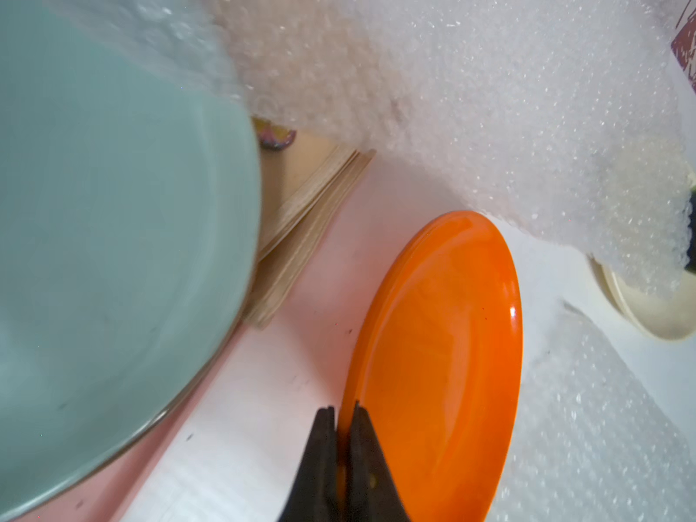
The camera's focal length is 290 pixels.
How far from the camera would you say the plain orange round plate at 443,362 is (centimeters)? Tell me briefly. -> Close to 14.5 centimeters.
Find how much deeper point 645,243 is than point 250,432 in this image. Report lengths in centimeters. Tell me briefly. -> Around 10.3 centimeters, I think.
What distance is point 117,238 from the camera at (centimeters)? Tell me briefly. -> Depth: 9.9 centimeters.
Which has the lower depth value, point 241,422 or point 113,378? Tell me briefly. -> Should be point 113,378.
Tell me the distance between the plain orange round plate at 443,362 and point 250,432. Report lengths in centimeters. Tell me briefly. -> Close to 9.6 centimeters.
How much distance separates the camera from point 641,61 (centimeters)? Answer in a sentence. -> It's 26.4 centimeters away.
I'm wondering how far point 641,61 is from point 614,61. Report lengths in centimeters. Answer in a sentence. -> That's roughly 5.1 centimeters.
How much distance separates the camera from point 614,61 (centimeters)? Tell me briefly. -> Looks like 24.2 centimeters.
